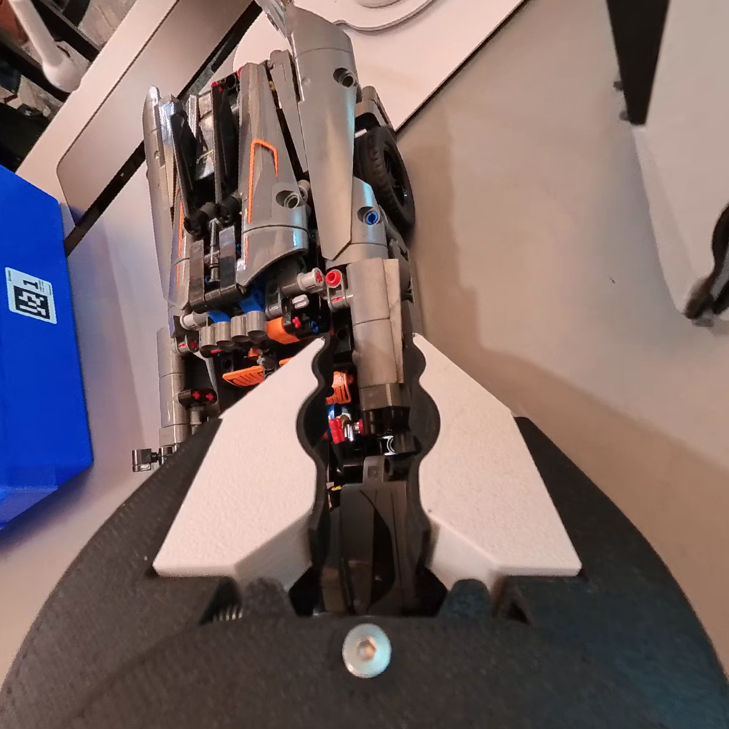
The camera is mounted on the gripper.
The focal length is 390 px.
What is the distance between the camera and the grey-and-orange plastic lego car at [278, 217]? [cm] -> 15.0 cm.
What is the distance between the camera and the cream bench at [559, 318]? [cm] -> 16.0 cm.
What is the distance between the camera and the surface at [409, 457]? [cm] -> 13.7 cm.
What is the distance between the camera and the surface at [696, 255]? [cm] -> 10.3 cm.
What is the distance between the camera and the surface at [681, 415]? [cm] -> 13.5 cm.
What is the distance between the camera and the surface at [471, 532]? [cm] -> 6.6 cm.
